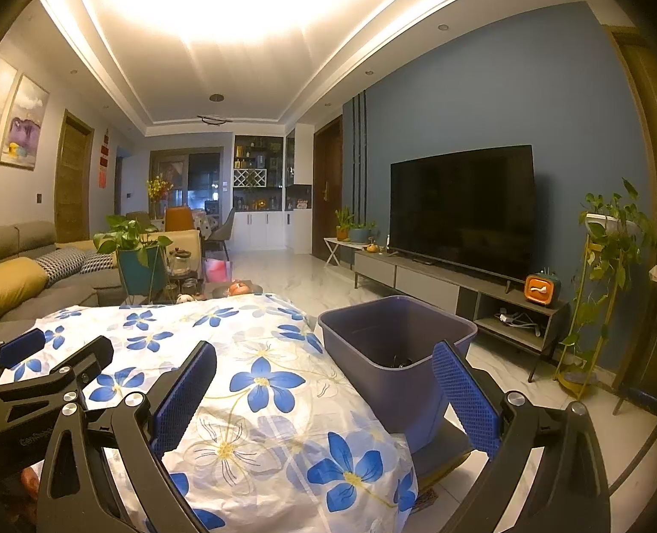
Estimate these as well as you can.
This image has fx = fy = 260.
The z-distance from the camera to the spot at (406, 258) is 87.9 inches.
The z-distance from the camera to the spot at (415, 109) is 82.8 inches.
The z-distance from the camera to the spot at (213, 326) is 17.2 inches.
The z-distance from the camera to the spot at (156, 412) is 2.5 inches.
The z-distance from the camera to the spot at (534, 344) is 38.8 inches.
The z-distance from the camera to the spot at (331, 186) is 156.7 inches.
